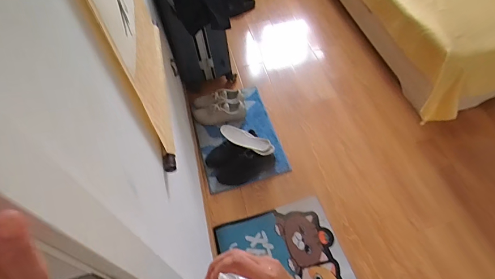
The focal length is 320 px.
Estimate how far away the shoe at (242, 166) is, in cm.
152.4
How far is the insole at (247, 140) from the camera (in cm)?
152.8
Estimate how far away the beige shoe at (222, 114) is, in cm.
175.0
